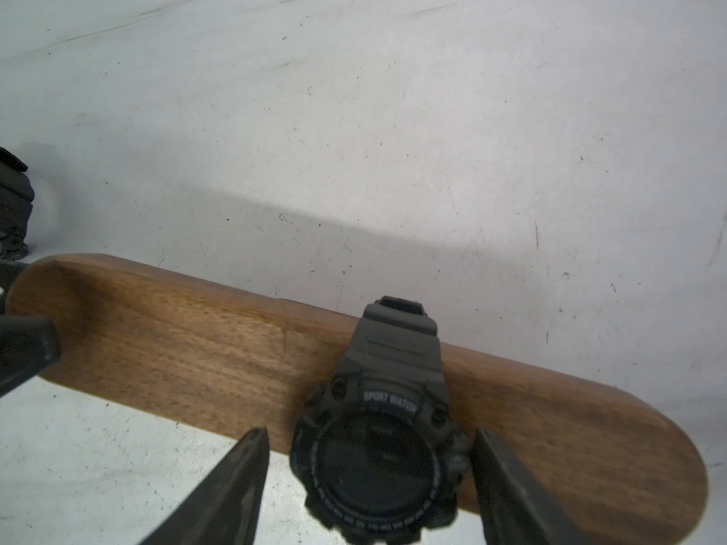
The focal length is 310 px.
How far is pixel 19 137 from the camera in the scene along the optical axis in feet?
0.77

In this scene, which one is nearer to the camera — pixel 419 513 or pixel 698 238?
pixel 419 513

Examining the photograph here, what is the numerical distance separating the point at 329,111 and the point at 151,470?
24.1cm

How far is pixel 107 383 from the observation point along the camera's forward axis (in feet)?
0.39

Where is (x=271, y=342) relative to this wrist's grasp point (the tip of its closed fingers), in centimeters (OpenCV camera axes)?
(-3.5, -2.7, 1.5)

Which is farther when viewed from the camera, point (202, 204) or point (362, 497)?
point (202, 204)

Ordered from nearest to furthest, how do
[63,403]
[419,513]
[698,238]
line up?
[419,513], [698,238], [63,403]

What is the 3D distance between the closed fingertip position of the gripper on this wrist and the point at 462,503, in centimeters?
3.7

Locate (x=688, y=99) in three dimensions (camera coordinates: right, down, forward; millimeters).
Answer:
(211, -104, 193)

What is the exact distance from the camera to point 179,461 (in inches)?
7.32

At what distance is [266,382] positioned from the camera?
0.11 metres

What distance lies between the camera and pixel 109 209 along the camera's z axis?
0.709ft

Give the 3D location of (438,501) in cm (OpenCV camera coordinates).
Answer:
(2.1, 5.9, 8.4)

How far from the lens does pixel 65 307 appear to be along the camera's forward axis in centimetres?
12.1

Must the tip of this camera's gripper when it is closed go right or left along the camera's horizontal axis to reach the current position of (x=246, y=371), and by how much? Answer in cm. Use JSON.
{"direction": "left", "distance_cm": 4.5}

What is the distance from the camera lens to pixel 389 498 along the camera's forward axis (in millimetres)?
87

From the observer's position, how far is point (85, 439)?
0.634 feet

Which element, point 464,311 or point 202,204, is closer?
point 464,311

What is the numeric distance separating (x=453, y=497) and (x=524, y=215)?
159mm

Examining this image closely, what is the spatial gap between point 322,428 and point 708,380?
21.8cm

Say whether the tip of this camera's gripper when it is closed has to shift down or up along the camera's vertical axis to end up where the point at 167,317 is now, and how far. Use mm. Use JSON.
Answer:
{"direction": "up", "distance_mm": 35}

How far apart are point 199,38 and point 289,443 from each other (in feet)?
0.90

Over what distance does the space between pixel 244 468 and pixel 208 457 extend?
0.14m

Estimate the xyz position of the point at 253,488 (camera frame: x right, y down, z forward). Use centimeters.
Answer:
(-2.9, 5.3, 8.0)

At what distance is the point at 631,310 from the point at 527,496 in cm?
16.4

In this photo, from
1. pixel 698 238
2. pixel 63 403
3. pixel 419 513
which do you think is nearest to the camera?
pixel 419 513

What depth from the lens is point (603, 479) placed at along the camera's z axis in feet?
0.31
